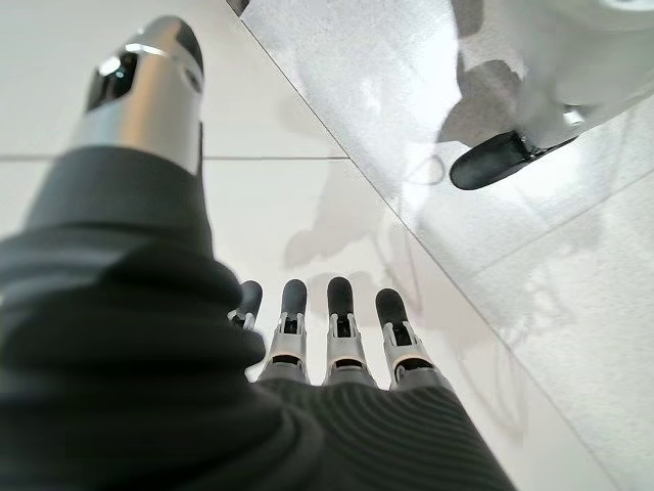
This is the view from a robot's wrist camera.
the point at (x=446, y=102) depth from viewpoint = 0.53 metres
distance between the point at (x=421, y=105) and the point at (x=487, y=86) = 0.10 metres
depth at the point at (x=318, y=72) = 0.59 metres
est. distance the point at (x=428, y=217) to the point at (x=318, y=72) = 0.33 metres
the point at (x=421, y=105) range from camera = 0.55 metres
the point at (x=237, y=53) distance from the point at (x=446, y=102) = 0.34 metres
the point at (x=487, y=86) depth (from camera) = 0.51 metres
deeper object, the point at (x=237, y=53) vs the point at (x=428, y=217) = the point at (x=428, y=217)
